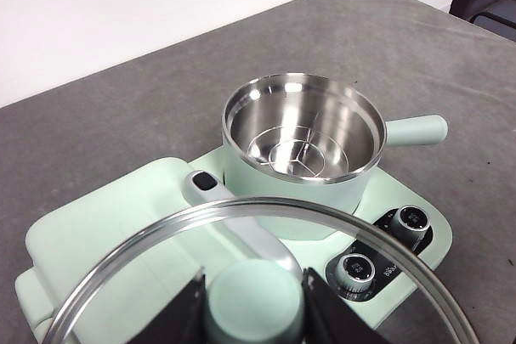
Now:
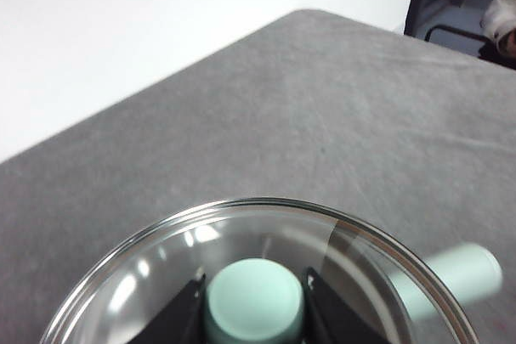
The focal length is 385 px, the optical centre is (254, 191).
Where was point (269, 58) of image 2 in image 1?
[325, 13]
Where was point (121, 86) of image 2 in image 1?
[211, 20]
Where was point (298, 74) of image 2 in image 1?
[346, 28]
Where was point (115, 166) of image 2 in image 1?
[206, 73]
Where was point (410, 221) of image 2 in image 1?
hidden
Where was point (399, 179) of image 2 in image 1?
[408, 106]
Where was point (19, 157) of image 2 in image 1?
[139, 60]
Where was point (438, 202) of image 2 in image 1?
hidden
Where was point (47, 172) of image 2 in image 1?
[159, 71]
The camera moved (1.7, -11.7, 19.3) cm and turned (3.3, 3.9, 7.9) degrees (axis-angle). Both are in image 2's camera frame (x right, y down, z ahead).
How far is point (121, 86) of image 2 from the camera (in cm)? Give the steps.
Same point in image 1: (211, 20)
Lens distortion: small
Corrected for the turn = (211, 20) rotated by (-3.3, -3.9, -7.9) degrees = (164, 53)
Shift in x = 164 - 121 = 43 px
Pixels from centre = 164 - 254 = -90 px
Depth = (focal length * move right - pixels from centre * move ahead) / shift = (385 * 1.7 - (-90) * 19.3) / 43 = (654.5 - (-1737)) / 43 = 2391.5 / 43 = 55.6 cm
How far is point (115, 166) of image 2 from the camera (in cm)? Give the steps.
Same point in image 1: (206, 73)
Lens distortion: small
Corrected for the turn = (206, 73) rotated by (-3.3, -3.9, -7.9) degrees = (166, 105)
Shift in y = 105 - 166 = -61 px
Pixels from centre = 105 - 191 = -86 px
Depth = (focal length * move down - pixels from centre * move ahead) / shift = (385 * (-11.7) - (-86) * 19.3) / (-61) = (-4504.5 - (-1659.8)) / (-61) = -2844.7 / (-61) = 46.6 cm
